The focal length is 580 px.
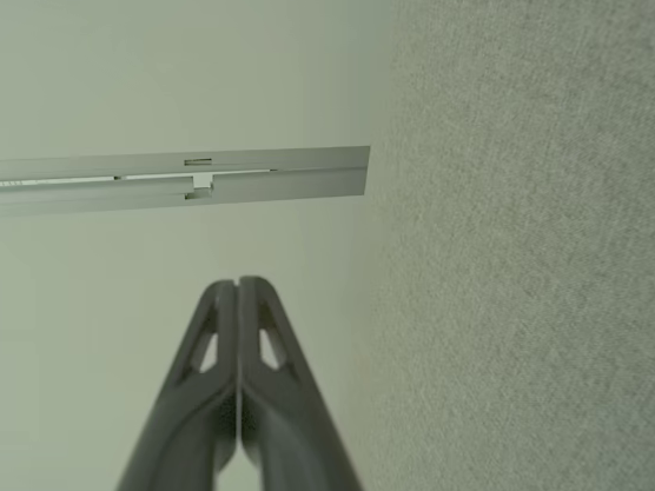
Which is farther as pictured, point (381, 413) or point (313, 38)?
point (313, 38)

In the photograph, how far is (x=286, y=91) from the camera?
0.712 metres

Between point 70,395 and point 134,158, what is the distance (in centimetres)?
43.4

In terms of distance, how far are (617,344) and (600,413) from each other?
0.080ft

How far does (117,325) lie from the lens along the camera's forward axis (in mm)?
839

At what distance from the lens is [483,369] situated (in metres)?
0.262

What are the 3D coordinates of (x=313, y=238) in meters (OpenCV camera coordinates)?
(-0.021, -0.009, 0.837)

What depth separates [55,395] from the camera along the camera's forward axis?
88.1 centimetres

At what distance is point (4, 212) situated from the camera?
699mm

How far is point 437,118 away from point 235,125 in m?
0.454

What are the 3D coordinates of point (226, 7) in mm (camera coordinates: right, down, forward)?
(-113, -268, 644)

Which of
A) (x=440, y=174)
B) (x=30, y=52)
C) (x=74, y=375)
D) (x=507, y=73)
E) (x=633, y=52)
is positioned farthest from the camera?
(x=74, y=375)

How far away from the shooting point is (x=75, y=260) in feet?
2.513

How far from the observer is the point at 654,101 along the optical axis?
17.4 cm

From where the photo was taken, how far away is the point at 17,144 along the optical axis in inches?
26.25

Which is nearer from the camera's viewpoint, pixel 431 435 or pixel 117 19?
pixel 431 435

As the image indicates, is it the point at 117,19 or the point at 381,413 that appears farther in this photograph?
the point at 117,19

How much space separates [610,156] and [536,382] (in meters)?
0.085

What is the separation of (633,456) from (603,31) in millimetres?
126

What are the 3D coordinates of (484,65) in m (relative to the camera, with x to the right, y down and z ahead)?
(0.064, -0.075, 0.259)

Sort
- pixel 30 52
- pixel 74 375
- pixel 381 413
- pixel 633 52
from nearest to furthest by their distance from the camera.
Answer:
pixel 633 52 < pixel 381 413 < pixel 30 52 < pixel 74 375

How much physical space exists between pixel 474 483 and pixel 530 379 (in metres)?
0.072

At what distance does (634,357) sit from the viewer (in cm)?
18.3
